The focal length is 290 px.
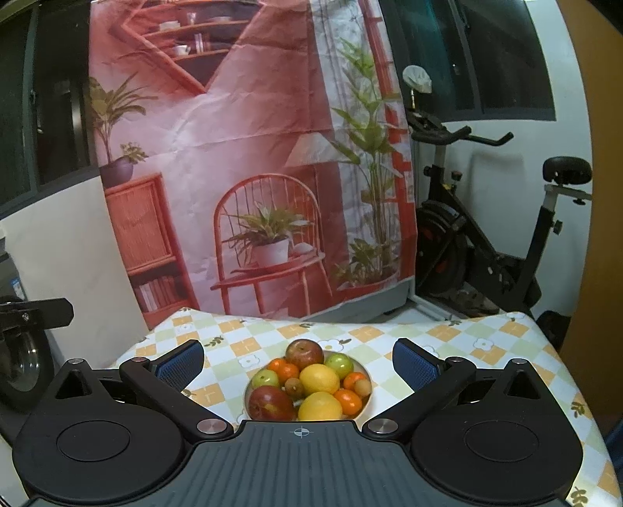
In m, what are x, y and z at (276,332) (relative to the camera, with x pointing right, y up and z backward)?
(-0.048, -0.131, -0.632)

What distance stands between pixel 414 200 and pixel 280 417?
128.8 cm

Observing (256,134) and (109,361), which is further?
(109,361)

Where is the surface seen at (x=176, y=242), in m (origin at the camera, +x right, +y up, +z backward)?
(-0.411, 0.102, -0.926)

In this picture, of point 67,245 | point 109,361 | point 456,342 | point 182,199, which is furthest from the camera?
point 109,361

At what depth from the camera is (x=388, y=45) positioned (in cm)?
98.4

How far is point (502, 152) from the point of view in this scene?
3.470 feet

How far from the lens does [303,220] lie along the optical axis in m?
1.095

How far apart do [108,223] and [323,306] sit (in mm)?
1015

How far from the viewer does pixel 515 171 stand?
3.355ft

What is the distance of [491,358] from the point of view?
1.349ft

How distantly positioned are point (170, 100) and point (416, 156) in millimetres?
1133

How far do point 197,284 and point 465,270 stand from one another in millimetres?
1186

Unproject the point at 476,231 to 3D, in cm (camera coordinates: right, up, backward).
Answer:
(78.1, 18.2, -109.7)

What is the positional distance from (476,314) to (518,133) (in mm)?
922

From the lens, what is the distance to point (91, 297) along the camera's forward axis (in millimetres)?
1093

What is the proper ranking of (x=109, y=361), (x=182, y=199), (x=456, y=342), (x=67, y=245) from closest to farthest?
1. (x=456, y=342)
2. (x=182, y=199)
3. (x=67, y=245)
4. (x=109, y=361)

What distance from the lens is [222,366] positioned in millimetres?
539

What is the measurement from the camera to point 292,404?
1.230ft

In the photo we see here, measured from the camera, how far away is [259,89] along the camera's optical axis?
876mm

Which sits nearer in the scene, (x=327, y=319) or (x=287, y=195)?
(x=287, y=195)

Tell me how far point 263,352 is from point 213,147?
69.4cm
